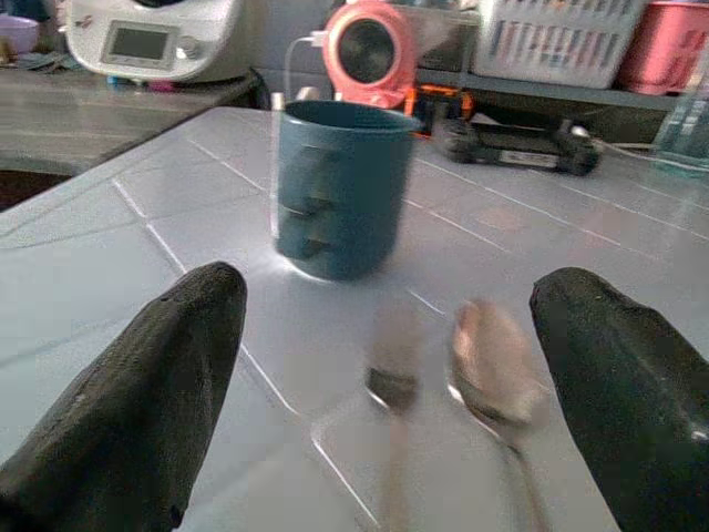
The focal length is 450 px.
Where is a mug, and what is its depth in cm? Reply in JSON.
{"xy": [343, 152], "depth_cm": 20.7}
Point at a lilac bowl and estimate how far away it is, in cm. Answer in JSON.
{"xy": [20, 30], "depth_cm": 85.6}
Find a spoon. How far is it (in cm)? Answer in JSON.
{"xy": [493, 376], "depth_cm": 18.3}
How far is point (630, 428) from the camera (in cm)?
6.6
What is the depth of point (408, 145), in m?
0.221
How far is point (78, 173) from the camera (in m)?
0.421
